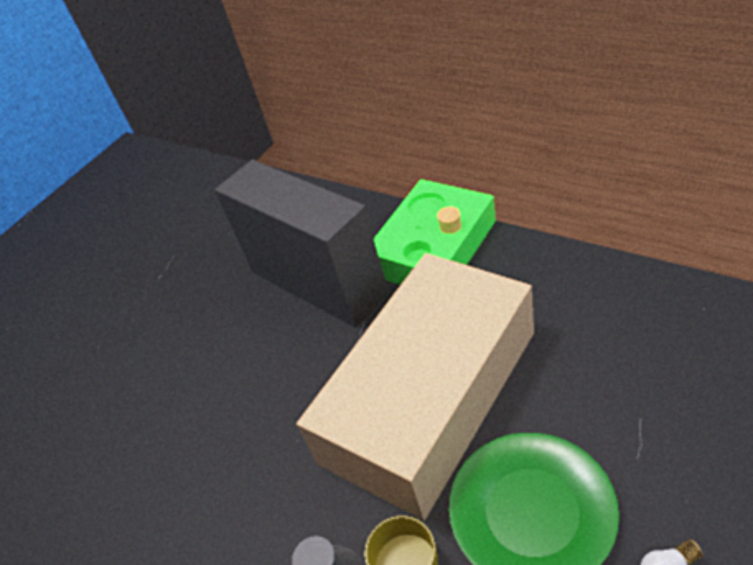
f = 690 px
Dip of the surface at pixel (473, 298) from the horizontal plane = 0 degrees
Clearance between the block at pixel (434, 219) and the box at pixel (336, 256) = 0.5in
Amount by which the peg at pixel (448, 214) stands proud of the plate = 0.8in
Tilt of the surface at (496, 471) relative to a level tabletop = 24 degrees
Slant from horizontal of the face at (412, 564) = 0 degrees
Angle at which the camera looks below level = 45 degrees
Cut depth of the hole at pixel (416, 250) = 0.6in
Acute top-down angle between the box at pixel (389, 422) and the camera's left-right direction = 57 degrees
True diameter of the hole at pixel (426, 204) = 2.0in
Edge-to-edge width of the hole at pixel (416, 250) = 1.4in
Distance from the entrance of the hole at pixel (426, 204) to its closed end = 0.3in
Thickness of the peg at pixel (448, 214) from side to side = 1.1in
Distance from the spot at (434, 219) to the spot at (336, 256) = 7.0in
